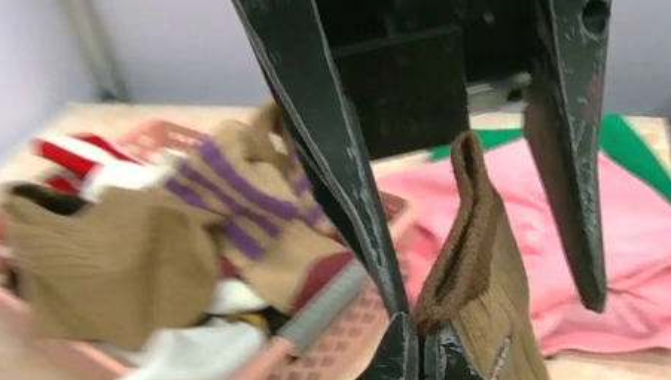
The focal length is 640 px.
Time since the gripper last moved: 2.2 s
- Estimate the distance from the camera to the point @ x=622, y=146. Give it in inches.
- 21.6 in
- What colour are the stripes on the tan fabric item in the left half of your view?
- Purple
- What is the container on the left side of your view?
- A plastic basket
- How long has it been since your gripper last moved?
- 2.2 s
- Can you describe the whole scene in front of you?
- Dark gripper jaws reach down from the top of the view, with a brown knitted item at the bottom near their tips. On the left is a basket holding socks and other fabric items, and on the right a piece of cloth lies spread on a light surface. The background is a plain pale wall.
